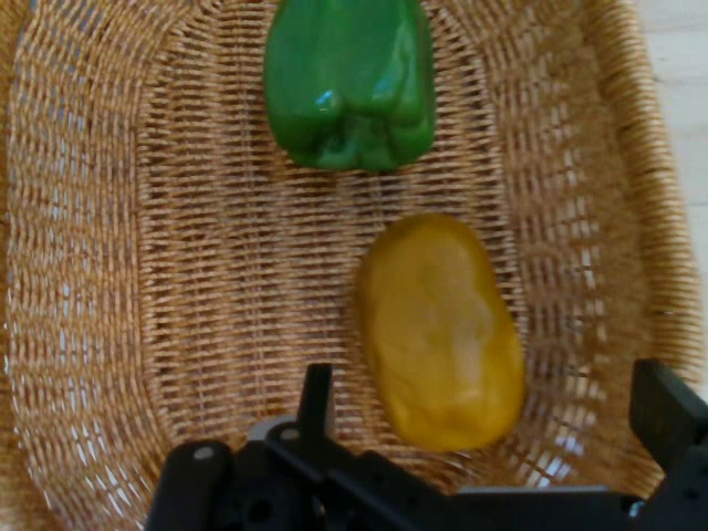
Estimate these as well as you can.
<question>If the photo were read like a map with north at the top, which of the potato or the pepper at <349, 83> would be further south?</question>
<answer>The potato</answer>
<question>Suppose the image is rotated 180 degrees. Which of the potato or the pepper at <349, 83> would end up nearer the bottom edge?</question>
<answer>The pepper</answer>
